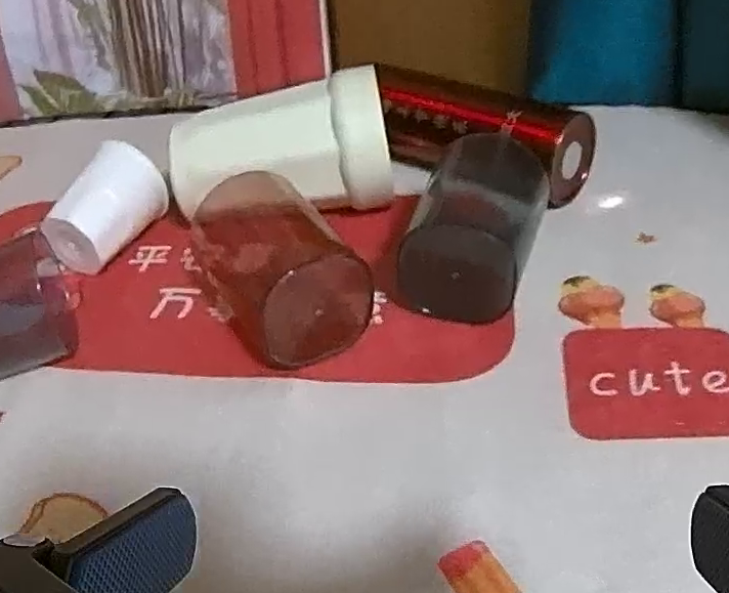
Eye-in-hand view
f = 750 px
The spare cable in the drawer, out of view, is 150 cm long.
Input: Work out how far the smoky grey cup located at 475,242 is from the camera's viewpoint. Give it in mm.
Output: Relative to the camera, the smoky grey cup located at 475,242 sits at a depth of 364mm.
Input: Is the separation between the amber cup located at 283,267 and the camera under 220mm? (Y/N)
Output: N
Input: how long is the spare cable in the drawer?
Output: The spare cable is 150 cm long.
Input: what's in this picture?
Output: Several cups and a shiny cylinder lie on their sides on a printed table covering, with gripper tips at the bottom edges.
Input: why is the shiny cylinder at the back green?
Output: It's red, not green.
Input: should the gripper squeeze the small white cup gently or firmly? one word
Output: Gently
